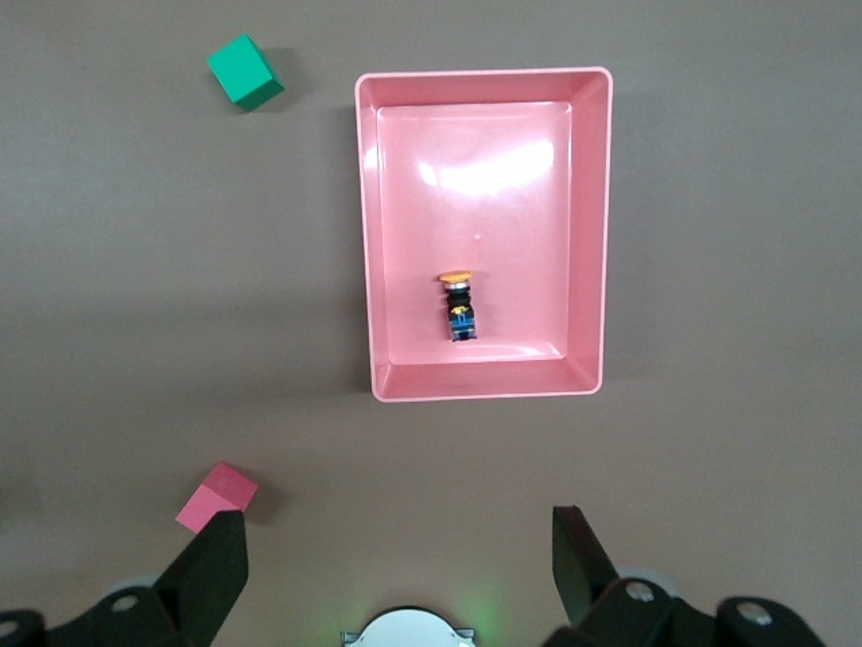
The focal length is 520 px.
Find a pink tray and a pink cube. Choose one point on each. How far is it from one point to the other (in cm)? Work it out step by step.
Pink tray: at (482, 165), depth: about 58.9 cm
Pink cube: at (225, 491), depth: about 62.6 cm
Difference in the image plane: about 48.9 cm
Depth difference = 62.6 - 58.9 = 3.7 cm
Distance = sqrt(difference in the image plane^2 + depth difference^2) = sqrt(48.9^2 + 3.7^2) = 49.0 cm
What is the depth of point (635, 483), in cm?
68.0
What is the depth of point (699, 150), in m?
0.589
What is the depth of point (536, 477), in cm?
67.6
